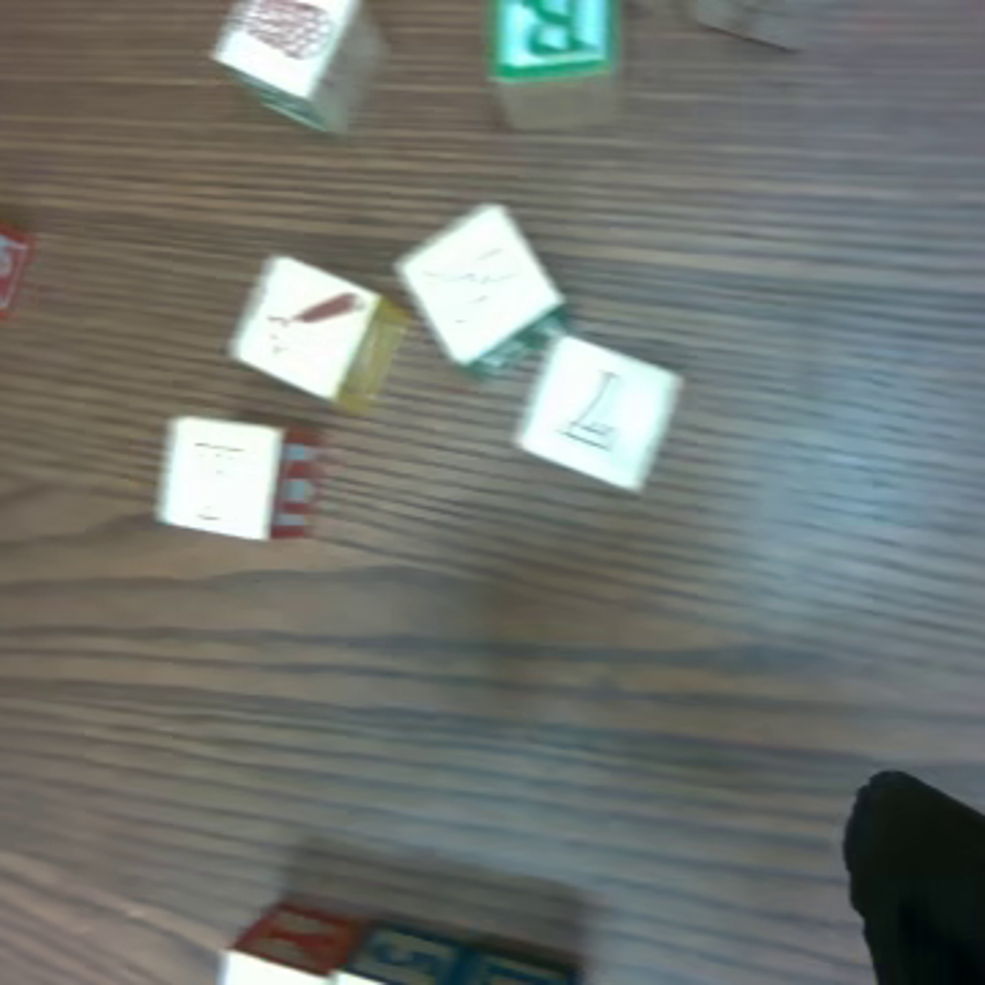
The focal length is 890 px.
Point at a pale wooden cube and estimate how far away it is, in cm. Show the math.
Position in the image: (485, 296)
Edge pixels: (431, 326), (538, 259)
Apparent size = sqrt((538 - 431)**2 + (326 - 259)**2) = 126 px
Actual size ~ 3.1 cm
Distance from the camera = focal length * actual size / apparent size = 890 * 3.1 / 126 = 21.9 cm
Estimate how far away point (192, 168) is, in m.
0.277
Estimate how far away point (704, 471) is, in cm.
23.2
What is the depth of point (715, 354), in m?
0.232
